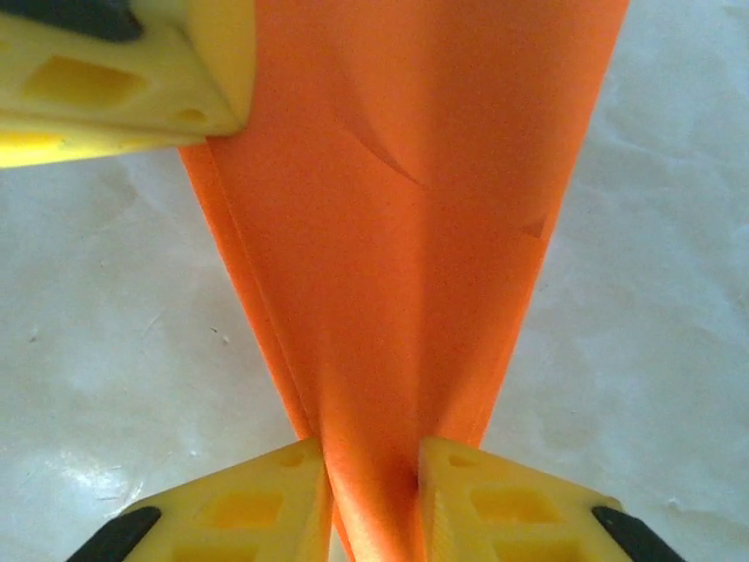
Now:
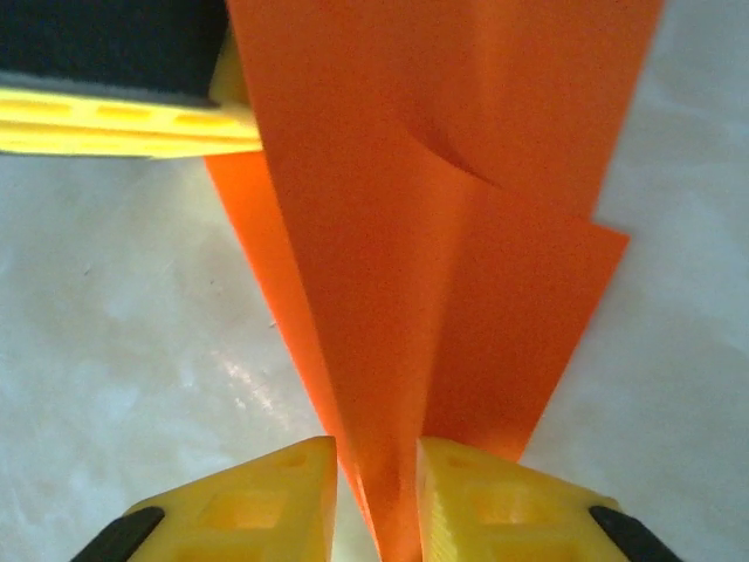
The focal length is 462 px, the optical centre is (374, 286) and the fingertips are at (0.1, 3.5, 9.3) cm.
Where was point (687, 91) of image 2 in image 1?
[634, 135]
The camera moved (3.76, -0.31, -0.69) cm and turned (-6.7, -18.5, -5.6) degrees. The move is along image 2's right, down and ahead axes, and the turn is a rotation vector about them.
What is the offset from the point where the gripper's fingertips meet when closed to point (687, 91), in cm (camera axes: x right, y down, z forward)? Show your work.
Same point in image 1: (634, 135)
Lens distortion: small
With the camera's turn undone = (634, 135) rotated by (6.7, 18.5, 5.6) degrees = (934, 58)
Parallax in x = 934 − 687 = 247 px
Pixels from centre = 934 − 374 = 560 px
Depth = (focal length × move right − pixels from centre × move ahead) ÷ parallax = (462 × 3.76 − 560 × (-0.69)) ÷ 247 = (1737.12 − (-386.4)) ÷ 247 = 2123.52 ÷ 247 = 8.6 cm
Right of the camera = (x − centre x) × depth ÷ focal length = (687 − 374) × 8.6 ÷ 462 = 5.8 cm
Down from the camera = (y − centre y) × depth ÷ focal length = (91 − 286) × 8.6 ÷ 462 = -3.6 cm
Offset = (right, down, depth) − fingertips = (5.8, -3.6, 8.6) − (0.1, 3.5, 9.3) = (5.7, -7.1, -0.7) cm
If I closed now, would that point be between the fingertips? no
